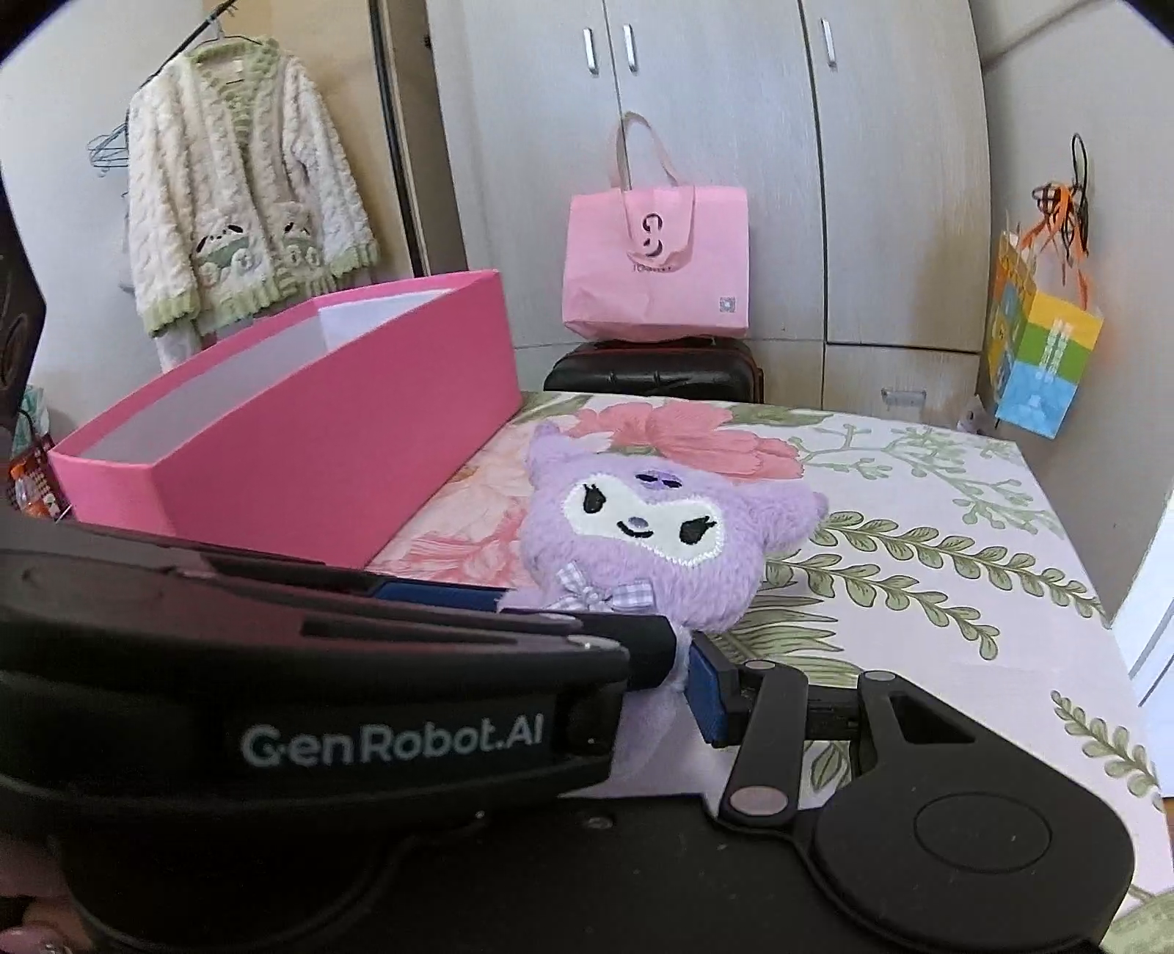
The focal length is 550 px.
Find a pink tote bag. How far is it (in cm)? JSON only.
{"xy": [654, 272], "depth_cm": 83.3}
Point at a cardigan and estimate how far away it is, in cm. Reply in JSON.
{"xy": [235, 199], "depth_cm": 74.9}
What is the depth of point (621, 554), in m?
0.139
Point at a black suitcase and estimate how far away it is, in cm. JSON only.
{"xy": [654, 375], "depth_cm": 84.7}
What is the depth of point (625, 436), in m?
0.359
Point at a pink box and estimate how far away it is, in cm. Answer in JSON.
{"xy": [331, 456], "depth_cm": 23.7}
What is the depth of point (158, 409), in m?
0.294
